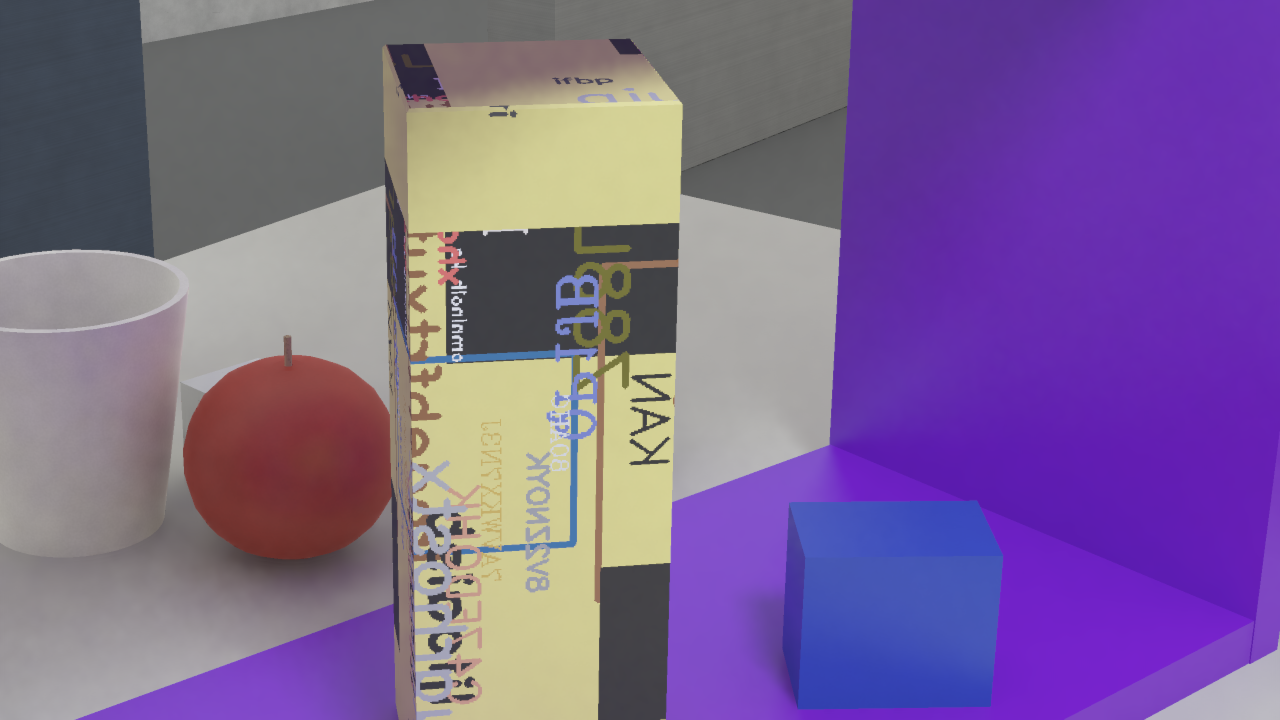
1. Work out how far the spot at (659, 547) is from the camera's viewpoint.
About 0.596m.
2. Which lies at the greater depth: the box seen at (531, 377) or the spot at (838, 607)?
The spot at (838, 607) is further away.
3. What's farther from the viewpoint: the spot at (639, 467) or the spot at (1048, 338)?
Farther: the spot at (1048, 338)
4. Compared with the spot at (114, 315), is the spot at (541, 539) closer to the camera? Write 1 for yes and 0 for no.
1
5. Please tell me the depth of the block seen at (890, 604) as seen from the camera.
Its depth is about 0.662m.
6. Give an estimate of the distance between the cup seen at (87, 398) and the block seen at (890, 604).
Approximately 0.274m.
